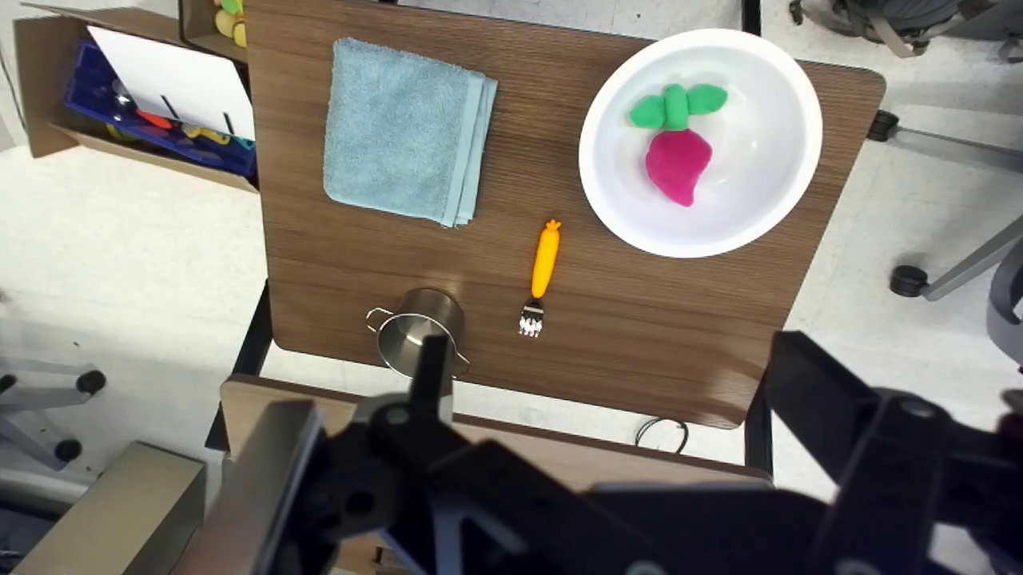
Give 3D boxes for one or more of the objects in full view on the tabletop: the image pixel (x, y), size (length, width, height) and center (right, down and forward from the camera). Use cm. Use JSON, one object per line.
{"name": "white bowl", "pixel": [766, 141], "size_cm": [20.1, 20.0, 6.9], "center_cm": [17.0, -13.7, 55.4]}
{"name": "blue cloth", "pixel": [406, 132], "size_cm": [16.4, 16.3, 3.1], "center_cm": [-10.8, -15.5, 60.7]}

